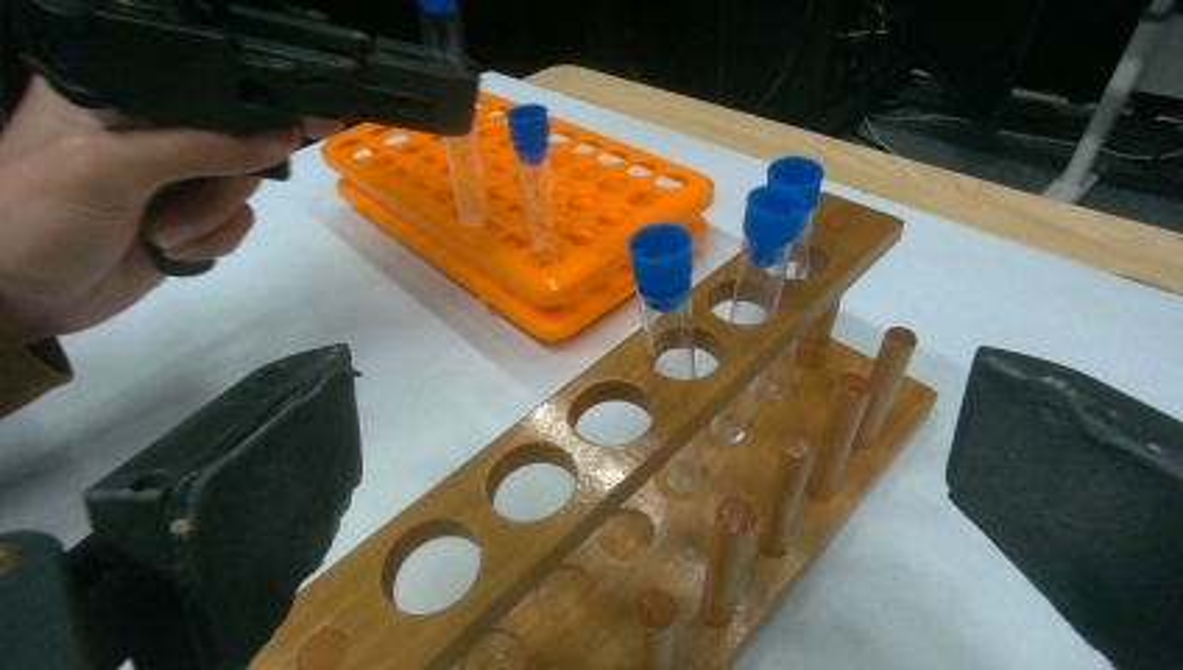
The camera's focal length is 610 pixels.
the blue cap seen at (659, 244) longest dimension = 2.2 cm
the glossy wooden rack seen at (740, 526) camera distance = 15.1 cm
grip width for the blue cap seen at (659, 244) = 1.4 cm
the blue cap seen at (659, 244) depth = 15.8 cm
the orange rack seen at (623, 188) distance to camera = 33.4 cm
